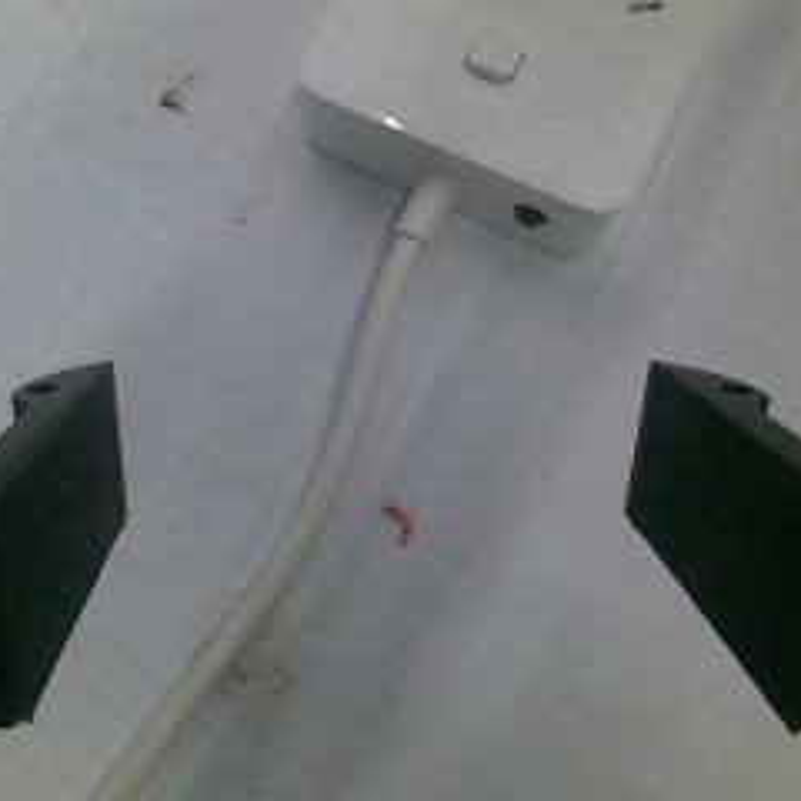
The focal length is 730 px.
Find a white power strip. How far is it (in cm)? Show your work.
Pixel: (512, 95)
Opposite edges: (312, 126), (665, 126)
Size in pixels = 665 - 312 = 353 px
Actual size ≈ 8.5 cm
Depth = focal length * actual size / size in pixels = 730 * 8.5 / 353 = 17.6 cm
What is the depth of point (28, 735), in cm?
18.6
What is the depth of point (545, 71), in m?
0.170
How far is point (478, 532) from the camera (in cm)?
18.4
